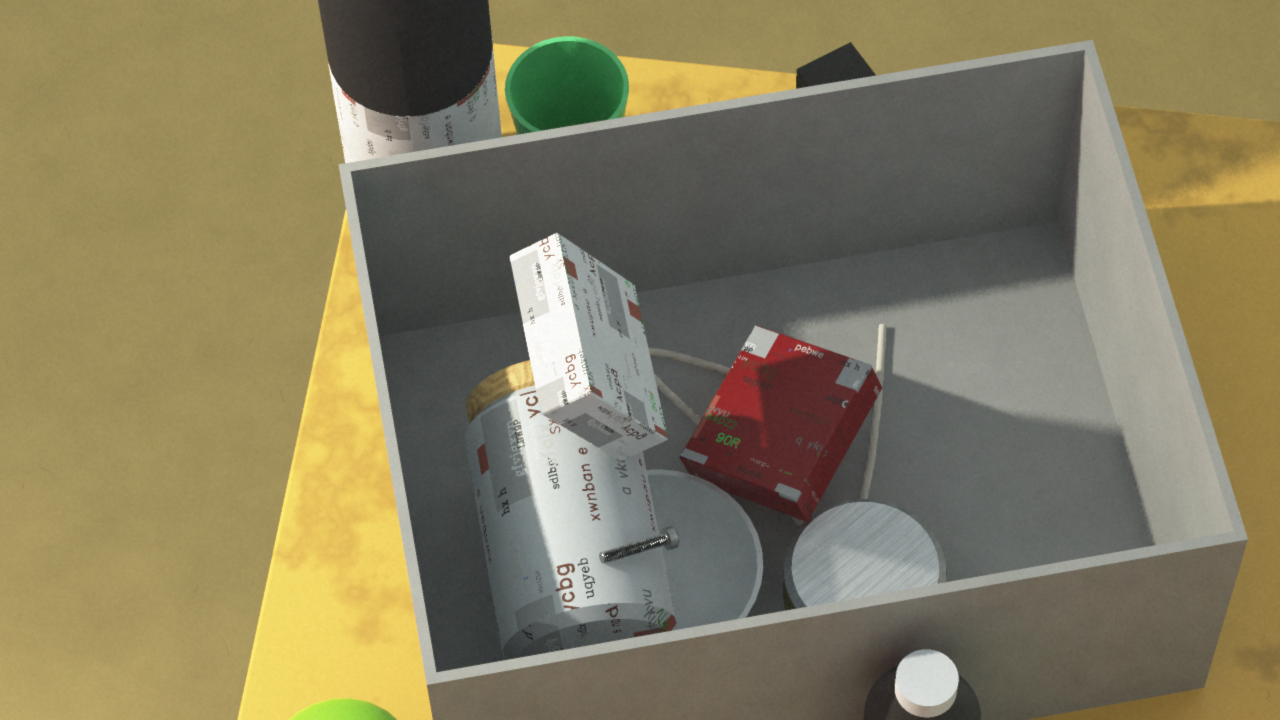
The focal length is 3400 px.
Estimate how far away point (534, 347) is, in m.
1.680
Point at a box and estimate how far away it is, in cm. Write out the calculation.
Pixel: (781, 422)
Edges: (739, 496), (822, 348)
Apparent size = sqrt((822 - 739)^2 + (496 - 348)^2) = 170 px
Real size ≈ 9.1 cm
Distance = focal length * real size / apparent size = 3400 * 9.1 / 170 = 182.0 cm
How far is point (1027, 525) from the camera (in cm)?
182.8
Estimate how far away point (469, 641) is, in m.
1.800
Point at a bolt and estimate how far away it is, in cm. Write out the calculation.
Pixel: (643, 545)
Edges: (599, 558), (677, 536)
Apparent size = sqrt((677 - 599)^2 + (558 - 536)^2) = 81 px
Real size ≈ 4.2 cm
Distance = focal length * real size / apparent size = 3400 * 4.2 / 81 = 176.3 cm
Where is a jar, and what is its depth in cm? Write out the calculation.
Pixel: (559, 526)
Edges: (479, 517), (649, 486)
Apparent size = sqrt((649 - 479)^2 + (517 - 486)^2) = 173 px
Real size ≈ 8.8 cm
Distance = focal length * real size / apparent size = 3400 * 8.8 / 173 = 172.9 cm
